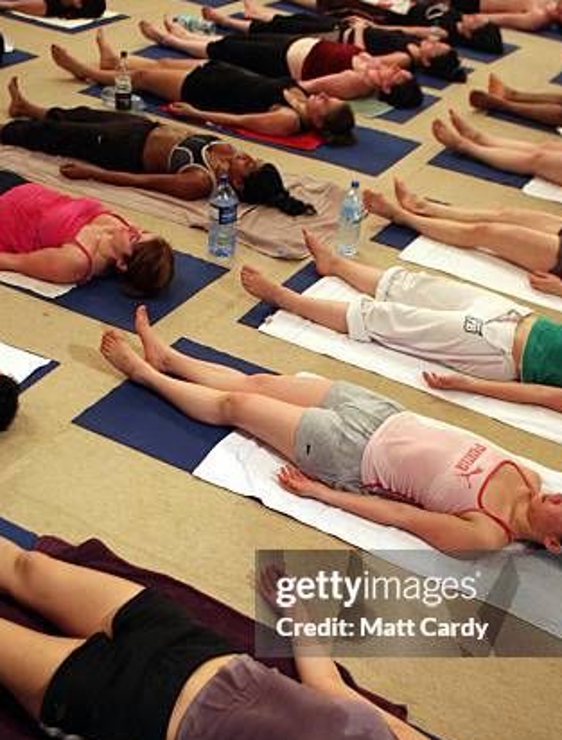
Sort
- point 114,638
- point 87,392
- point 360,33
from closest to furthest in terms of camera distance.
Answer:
point 114,638
point 87,392
point 360,33

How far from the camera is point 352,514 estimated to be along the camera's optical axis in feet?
8.73

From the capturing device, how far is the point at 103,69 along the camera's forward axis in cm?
518

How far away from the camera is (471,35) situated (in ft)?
21.7

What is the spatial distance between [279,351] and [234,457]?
2.07 ft

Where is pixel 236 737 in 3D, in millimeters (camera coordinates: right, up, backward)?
(-89, -725, -1785)

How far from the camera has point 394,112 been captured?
5496mm

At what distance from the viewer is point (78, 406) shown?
296 cm

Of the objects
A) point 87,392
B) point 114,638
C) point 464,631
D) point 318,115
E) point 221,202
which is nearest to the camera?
point 114,638

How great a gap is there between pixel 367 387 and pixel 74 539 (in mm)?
1194

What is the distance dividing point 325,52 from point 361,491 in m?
3.36

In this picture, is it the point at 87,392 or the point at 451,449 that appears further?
the point at 87,392

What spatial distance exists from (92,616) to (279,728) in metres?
0.52

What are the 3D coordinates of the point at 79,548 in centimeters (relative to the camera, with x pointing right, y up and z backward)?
(-53, -47, -239)

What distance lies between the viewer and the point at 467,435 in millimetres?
2630

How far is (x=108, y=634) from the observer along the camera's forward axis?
78.3 inches

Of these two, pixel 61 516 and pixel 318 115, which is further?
pixel 318 115

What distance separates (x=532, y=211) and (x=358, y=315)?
1483 mm

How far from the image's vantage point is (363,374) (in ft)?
10.7

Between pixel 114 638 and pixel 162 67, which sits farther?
pixel 162 67

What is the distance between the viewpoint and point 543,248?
388cm

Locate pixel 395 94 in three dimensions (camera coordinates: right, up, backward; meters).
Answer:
(0.66, 1.58, -5.40)

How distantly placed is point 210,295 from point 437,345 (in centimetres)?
91
